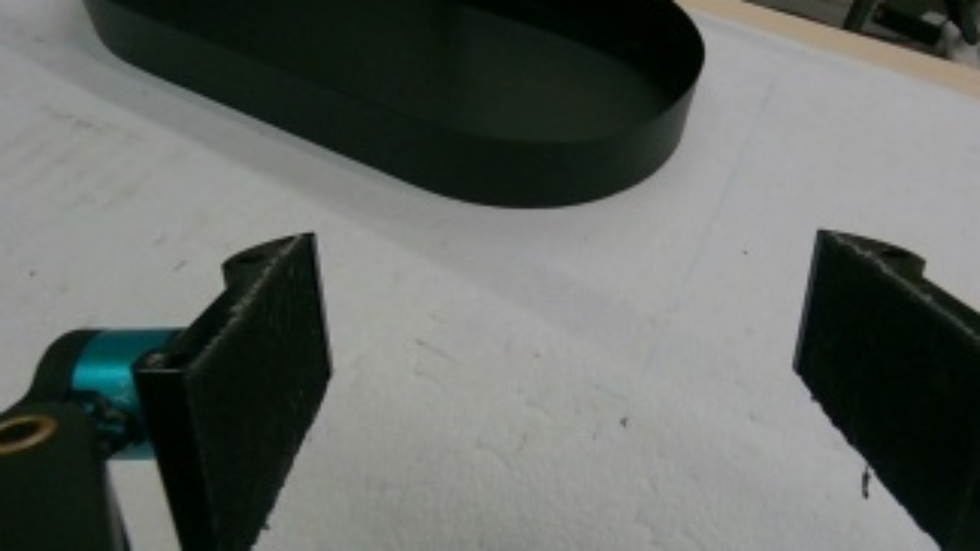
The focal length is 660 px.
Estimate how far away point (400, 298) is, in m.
0.209
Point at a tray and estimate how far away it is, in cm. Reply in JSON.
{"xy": [506, 158], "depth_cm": 22.5}
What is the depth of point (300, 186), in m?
0.240
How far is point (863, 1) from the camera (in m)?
0.966
